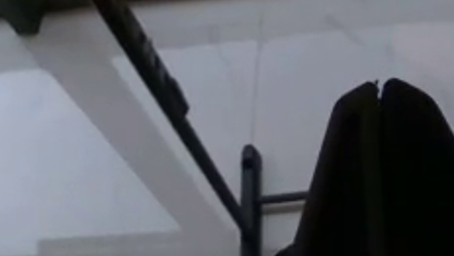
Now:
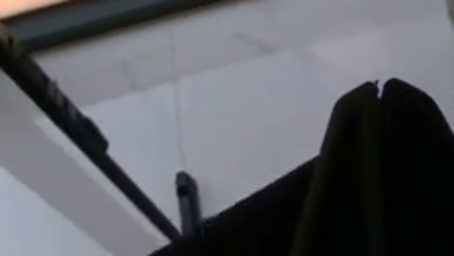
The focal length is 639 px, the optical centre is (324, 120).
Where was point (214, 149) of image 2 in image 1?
[284, 128]
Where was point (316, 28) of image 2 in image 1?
[406, 24]
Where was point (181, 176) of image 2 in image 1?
[248, 149]
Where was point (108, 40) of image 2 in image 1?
[200, 1]
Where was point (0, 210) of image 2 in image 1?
[72, 148]
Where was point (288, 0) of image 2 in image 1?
out of view
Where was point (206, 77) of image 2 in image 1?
[289, 54]
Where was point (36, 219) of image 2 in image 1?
[103, 164]
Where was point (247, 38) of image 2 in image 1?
[336, 22]
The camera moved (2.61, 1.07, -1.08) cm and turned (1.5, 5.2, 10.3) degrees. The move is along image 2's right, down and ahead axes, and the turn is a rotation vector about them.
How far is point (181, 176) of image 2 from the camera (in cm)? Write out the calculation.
Match in image 1: (248, 149)
Lens distortion: small
Corrected for the turn = (248, 149) rotated by (-1.5, -5.2, -10.3) degrees = (197, 185)
Shift in x = 197 - 181 = 16 px
Pixels from centre = 197 - 324 = -127 px
Depth = (focal length · move right - pixels from centre · move ahead) / shift = (639 · 2.61 - (-127) · (-1.08)) / 16 = (1667.79 - 137.16) / 16 = 1530.63 / 16 = 95.7 cm
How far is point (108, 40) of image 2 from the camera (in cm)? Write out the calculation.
Match in image 1: (200, 1)
Lens distortion: small
Corrected for the turn = (200, 1) rotated by (-1.5, -5.2, -10.3) degrees = (121, 45)
Shift in x = 121 - 108 = 13 px
Pixels from centre = 121 - 324 = -203 px
Depth = (focal length · move right - pixels from centre · move ahead) / shift = (639 · 2.61 - (-203) · (-1.08)) / 13 = (1667.79 - 219.24) / 13 = 1448.55 / 13 = 111.4 cm
